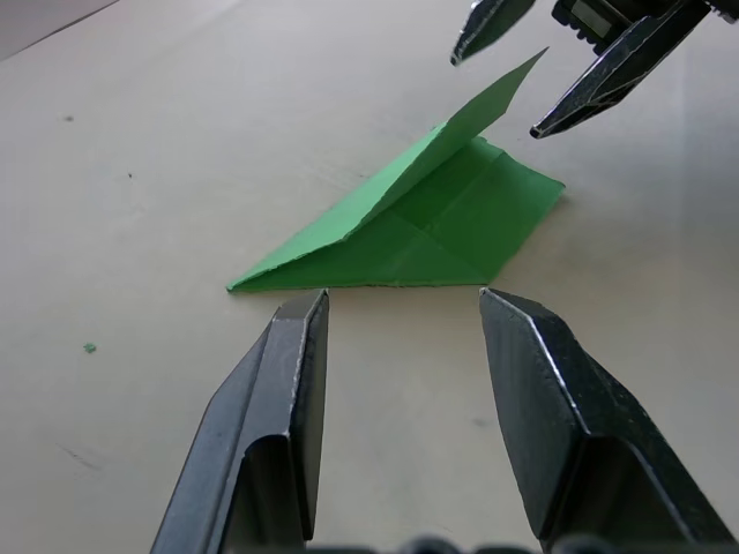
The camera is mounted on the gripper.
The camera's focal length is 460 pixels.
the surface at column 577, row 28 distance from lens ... 19.4 cm
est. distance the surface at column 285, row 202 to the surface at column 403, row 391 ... 9.7 cm
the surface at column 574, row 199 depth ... 21.8 cm
